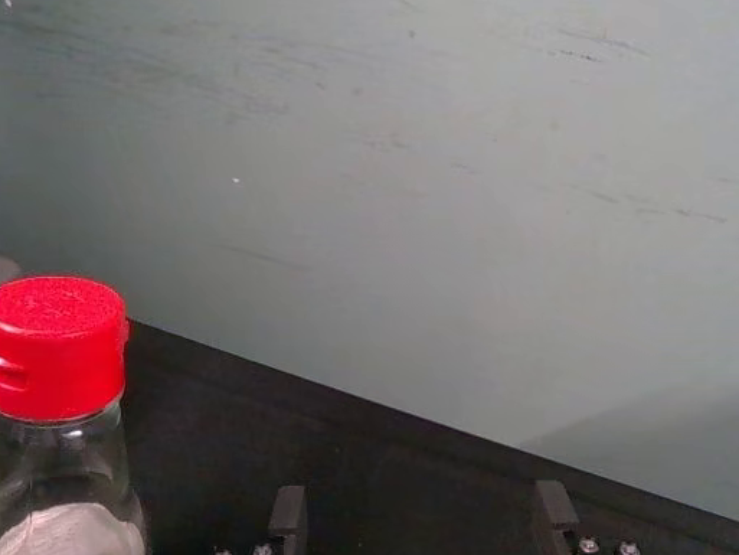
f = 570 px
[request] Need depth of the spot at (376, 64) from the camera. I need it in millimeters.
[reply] The camera is separated from the spot at (376, 64) by 627 mm.
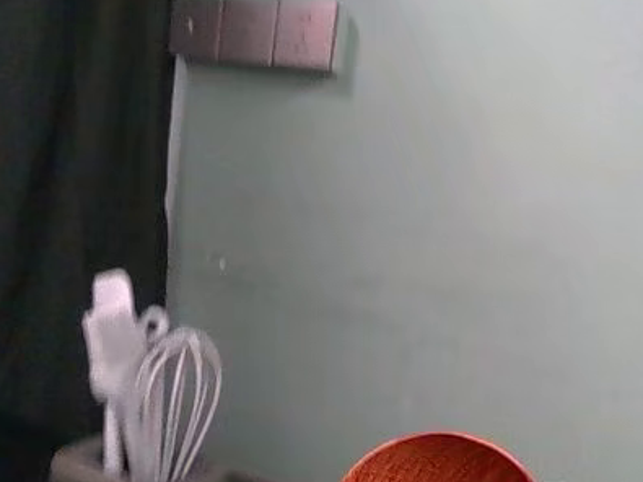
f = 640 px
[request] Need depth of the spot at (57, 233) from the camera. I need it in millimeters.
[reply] The camera is separated from the spot at (57, 233) by 931 mm.
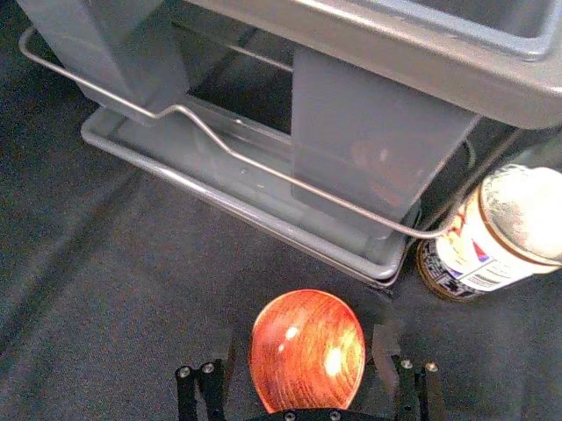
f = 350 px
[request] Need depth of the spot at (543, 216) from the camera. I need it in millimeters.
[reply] The camera is separated from the spot at (543, 216) by 124 mm.
